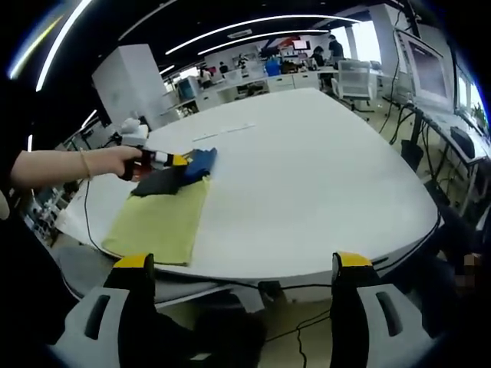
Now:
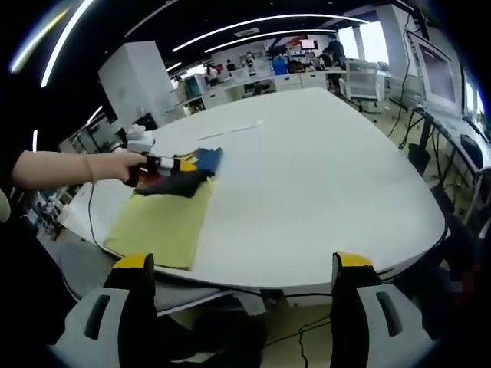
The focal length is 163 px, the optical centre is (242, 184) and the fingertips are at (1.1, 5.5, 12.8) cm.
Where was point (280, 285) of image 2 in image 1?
[277, 276]
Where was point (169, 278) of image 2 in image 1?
[168, 275]
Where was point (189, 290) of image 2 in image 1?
[188, 285]
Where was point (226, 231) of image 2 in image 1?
[223, 227]
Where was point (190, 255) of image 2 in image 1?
[187, 251]
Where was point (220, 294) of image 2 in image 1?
[218, 288]
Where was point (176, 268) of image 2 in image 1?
[174, 265]
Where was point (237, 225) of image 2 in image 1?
[233, 221]
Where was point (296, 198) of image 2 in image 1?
[290, 194]
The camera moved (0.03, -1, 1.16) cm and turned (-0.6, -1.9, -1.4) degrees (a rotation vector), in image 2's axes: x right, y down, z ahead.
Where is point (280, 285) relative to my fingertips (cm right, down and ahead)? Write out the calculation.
In image 1: (277, 276)
Lens distortion: too large to triangulate
Depth by eye ~ 19.5 cm
Right of the camera ~ 5.4 cm
Down from the camera ~ 14.4 cm
Offset = (right, down, depth) - fingertips = (5.4, 14.4, 19.5) - (1.1, 5.5, 12.8) = (4.3, 8.9, 6.7) cm
Is that point where the fingertips would close? no
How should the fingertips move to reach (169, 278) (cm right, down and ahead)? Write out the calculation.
In image 1: (168, 275)
Lens distortion: too large to triangulate
Depth by eye ~ 26.8 cm
Right of the camera ~ -15.0 cm
Down from the camera ~ 19.3 cm
Offset = (right, down, depth) - fingertips = (-15.0, 19.3, 26.8) - (1.1, 5.5, 12.8) = (-16.1, 13.8, 14.0) cm
Is that point where the fingertips would close? no
